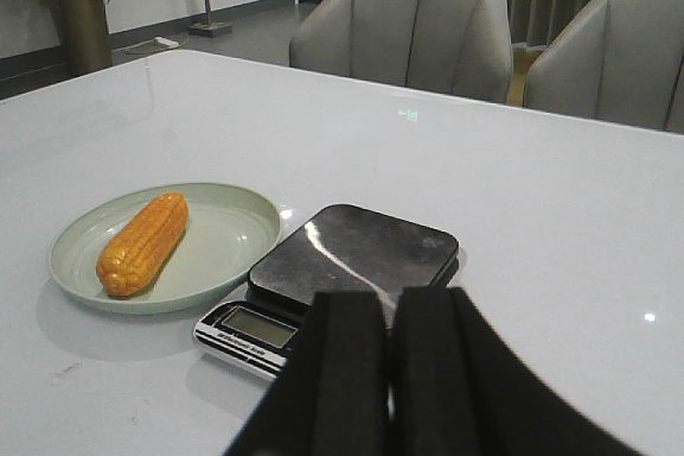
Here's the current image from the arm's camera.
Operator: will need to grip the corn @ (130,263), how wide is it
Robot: Approximately 4.6 cm
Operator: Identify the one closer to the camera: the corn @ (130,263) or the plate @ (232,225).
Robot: The corn
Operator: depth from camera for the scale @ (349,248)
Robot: Approximately 48.9 cm
